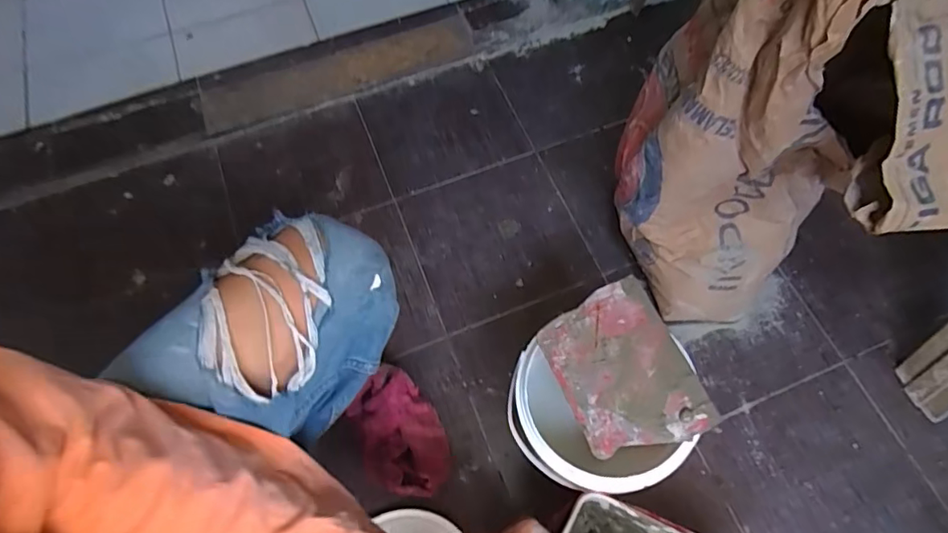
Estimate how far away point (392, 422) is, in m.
0.624
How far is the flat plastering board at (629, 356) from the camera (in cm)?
54.1
